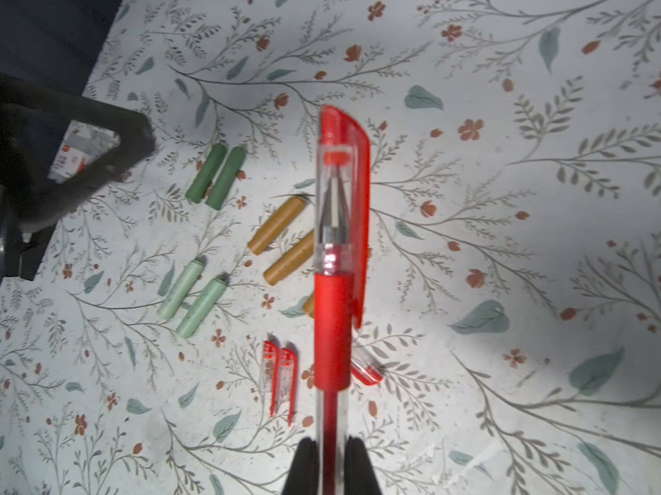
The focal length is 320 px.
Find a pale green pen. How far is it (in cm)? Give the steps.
Position in the image: (212, 291)
Edges: (180, 337), (220, 279)
Apparent span = √((220 − 180)² + (337 − 279)²) = 70 px
Actual span ≈ 5.8 cm
Depth = focal length × actual span ÷ apparent span = 320 × 5.8 ÷ 70 = 26.5 cm
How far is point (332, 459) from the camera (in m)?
0.079
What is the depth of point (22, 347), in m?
0.367
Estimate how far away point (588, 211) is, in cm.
19.0
